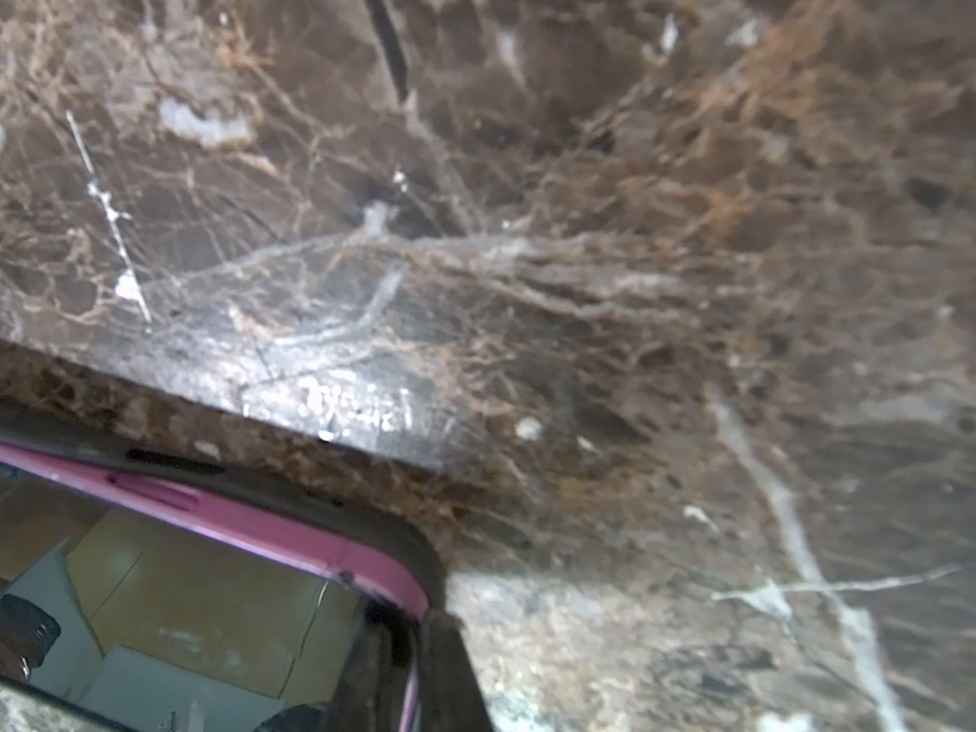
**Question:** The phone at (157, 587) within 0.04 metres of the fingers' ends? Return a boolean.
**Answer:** False

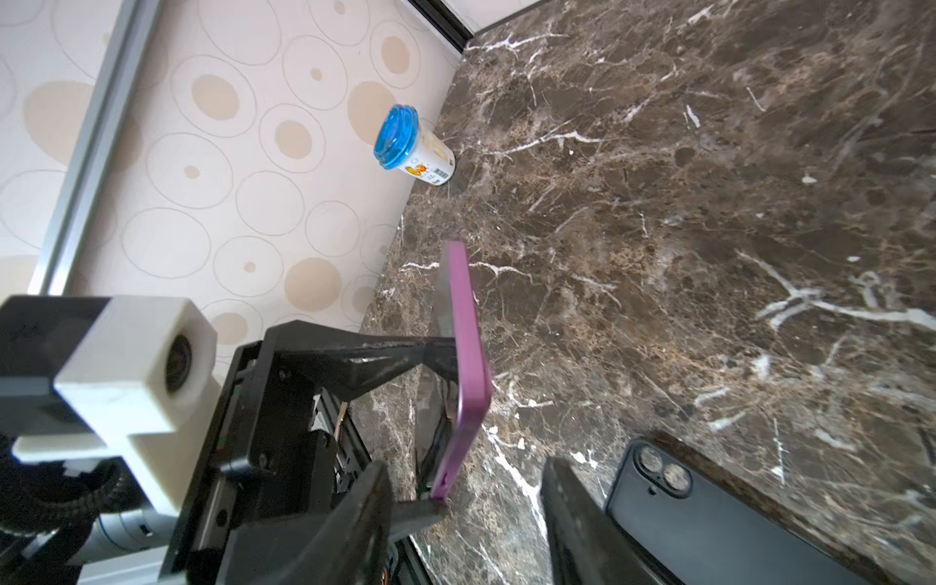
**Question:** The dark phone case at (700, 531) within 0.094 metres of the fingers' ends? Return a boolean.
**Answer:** False

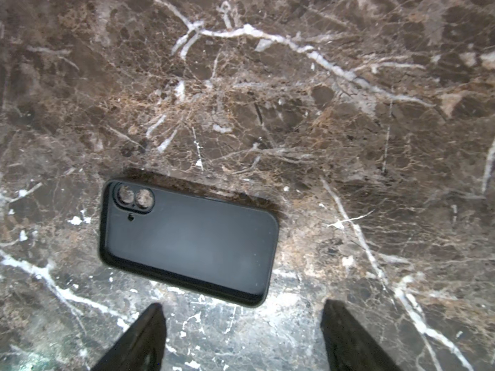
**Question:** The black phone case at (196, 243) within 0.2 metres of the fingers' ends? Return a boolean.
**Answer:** True

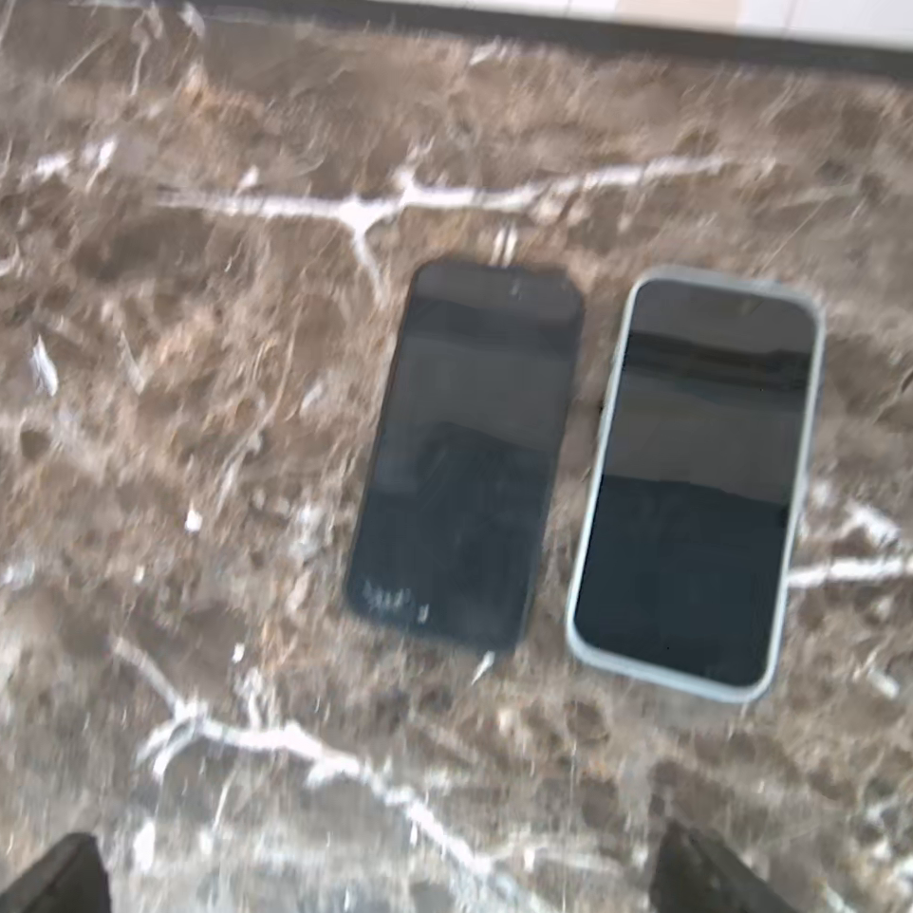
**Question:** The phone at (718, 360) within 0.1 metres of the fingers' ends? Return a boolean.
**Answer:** False

